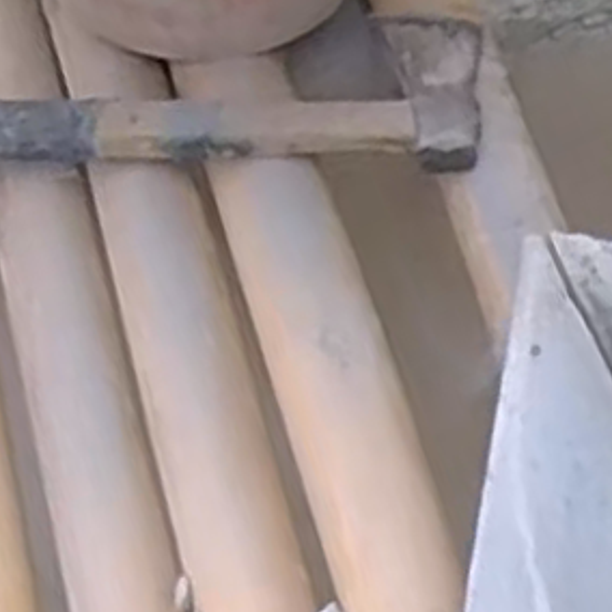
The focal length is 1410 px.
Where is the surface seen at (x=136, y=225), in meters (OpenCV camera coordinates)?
(-0.085, -0.041, 0.722)

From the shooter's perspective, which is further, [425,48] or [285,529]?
[425,48]

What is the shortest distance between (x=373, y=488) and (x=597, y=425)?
13.4 cm

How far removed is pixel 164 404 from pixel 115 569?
0.082 m

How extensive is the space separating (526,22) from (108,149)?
0.273 meters

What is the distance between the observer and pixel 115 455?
0.675 metres

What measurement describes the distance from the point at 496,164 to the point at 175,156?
0.163 m

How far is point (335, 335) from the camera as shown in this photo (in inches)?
26.80

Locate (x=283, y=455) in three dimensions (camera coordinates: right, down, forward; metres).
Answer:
(-0.011, 0.072, 0.678)

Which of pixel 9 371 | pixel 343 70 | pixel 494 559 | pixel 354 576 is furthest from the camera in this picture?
pixel 343 70

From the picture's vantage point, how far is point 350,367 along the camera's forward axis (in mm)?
675

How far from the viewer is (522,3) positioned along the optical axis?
828 mm

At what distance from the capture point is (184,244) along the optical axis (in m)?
0.710

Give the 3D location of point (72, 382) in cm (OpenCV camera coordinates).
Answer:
(-11.3, 3.7, 68.9)

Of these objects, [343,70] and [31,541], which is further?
[343,70]

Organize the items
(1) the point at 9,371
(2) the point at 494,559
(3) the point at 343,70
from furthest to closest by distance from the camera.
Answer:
(3) the point at 343,70
(1) the point at 9,371
(2) the point at 494,559

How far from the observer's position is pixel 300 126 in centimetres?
72.6

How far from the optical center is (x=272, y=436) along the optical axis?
2.237ft

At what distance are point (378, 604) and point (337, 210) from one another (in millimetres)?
210

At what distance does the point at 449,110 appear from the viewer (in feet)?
2.359

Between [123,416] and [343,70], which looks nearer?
[123,416]

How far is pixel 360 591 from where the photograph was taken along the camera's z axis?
24.94 inches

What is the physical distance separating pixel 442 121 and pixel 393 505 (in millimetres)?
200
